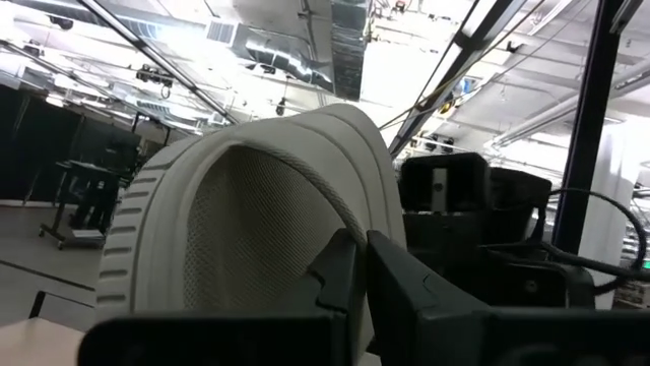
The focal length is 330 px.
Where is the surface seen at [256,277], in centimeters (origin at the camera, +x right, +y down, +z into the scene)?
(-2.6, 3.4, 12.0)

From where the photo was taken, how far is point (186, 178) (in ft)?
0.302

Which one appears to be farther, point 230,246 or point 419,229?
point 419,229

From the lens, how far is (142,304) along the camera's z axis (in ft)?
0.259

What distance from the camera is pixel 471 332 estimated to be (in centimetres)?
4.0

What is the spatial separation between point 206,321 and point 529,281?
0.196 m

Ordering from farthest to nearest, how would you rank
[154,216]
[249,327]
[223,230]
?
[223,230], [154,216], [249,327]

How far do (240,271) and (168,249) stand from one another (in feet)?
0.118

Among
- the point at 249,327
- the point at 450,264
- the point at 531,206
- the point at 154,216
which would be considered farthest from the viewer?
the point at 531,206

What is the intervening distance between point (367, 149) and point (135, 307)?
0.091 m

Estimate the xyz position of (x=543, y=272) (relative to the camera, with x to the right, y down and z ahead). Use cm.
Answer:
(11.9, 4.8, 17.9)

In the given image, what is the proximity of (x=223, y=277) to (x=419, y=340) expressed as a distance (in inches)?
2.94

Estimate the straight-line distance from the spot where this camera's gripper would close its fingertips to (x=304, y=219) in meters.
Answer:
0.028

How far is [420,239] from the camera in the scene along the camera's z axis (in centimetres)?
20.0

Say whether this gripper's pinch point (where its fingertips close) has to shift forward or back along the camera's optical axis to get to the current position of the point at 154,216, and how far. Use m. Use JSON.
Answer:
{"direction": "back", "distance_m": 0.024}

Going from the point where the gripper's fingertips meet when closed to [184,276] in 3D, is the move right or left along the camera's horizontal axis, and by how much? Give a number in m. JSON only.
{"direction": "left", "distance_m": 0.049}

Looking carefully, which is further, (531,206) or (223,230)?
(531,206)

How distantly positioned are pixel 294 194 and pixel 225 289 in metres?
0.041

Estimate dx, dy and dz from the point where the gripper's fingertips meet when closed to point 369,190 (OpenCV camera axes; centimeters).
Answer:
(0.5, -1.7, 1.2)

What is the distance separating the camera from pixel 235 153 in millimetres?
108

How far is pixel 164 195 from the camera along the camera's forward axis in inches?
3.49

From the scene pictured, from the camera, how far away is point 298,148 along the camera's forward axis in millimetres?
92

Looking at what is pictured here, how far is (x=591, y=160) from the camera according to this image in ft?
1.860

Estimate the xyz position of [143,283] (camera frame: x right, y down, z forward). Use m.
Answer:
(-0.045, 0.024, 0.080)

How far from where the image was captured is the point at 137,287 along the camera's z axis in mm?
79

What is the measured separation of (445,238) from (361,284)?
123 millimetres

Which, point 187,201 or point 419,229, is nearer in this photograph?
point 187,201
